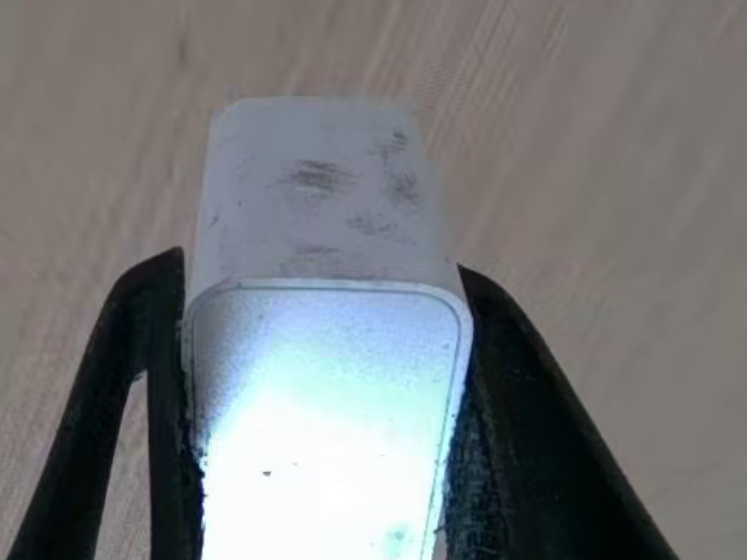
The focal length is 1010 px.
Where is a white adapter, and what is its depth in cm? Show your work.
Position in the image: (327, 310)
Opposite edges: (189, 375), (464, 375)
Apparent span = 464 - 189 = 275 px
Real span ≈ 2.8 cm
Distance from the camera = focal length * real span / apparent span = 1010 * 2.8 / 275 = 10.3 cm
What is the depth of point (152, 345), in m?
0.107
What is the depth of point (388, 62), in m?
0.189
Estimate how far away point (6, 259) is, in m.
0.200
